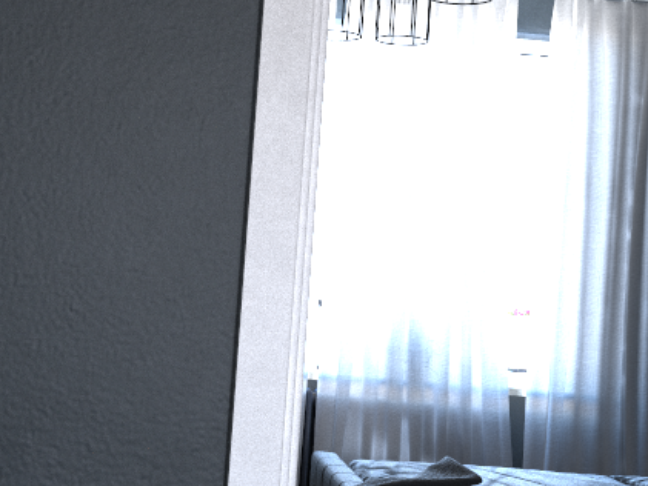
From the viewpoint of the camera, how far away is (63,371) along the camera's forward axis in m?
2.06

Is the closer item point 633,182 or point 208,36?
point 208,36

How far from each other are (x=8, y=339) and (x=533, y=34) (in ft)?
17.9

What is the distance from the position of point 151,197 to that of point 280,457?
437 millimetres

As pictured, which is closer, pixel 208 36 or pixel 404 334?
pixel 208 36

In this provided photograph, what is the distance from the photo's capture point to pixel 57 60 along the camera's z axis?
207cm

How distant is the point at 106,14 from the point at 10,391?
0.60m

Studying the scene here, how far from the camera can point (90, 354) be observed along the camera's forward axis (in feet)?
6.78

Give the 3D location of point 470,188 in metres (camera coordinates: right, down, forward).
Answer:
(0.70, -0.27, 6.74)

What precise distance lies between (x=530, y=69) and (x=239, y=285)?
5424 millimetres

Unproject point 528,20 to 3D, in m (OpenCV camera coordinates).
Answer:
(1.03, -1.14, 7.09)

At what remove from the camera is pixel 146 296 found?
6.82 feet

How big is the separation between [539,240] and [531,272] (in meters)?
0.46

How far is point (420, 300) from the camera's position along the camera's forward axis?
672 centimetres

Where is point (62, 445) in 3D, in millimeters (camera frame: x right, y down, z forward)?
(-396, 308, 2059)

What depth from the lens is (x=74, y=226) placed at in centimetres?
207

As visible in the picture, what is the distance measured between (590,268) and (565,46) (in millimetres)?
1094

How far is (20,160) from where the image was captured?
2.06m

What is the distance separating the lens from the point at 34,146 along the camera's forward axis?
206 cm

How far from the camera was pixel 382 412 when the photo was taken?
22.1 ft

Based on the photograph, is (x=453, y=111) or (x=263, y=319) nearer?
(x=263, y=319)
